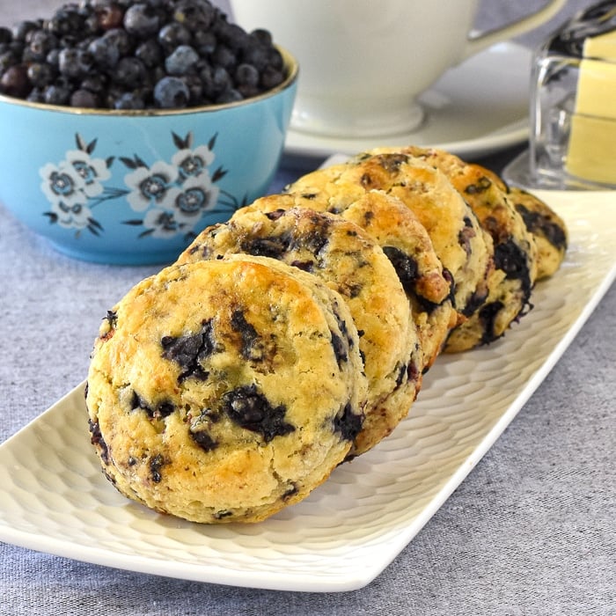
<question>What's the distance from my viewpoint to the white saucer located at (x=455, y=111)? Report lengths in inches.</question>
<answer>Roughly 24.0 inches.</answer>
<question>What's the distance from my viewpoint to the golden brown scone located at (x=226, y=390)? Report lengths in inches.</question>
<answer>Roughly 14.0 inches.</answer>
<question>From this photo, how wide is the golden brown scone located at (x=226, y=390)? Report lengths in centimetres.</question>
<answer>It's about 7.1 centimetres across.</answer>
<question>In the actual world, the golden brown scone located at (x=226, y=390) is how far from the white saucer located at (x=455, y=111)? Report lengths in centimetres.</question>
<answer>Around 28.7 centimetres, point to point.</answer>
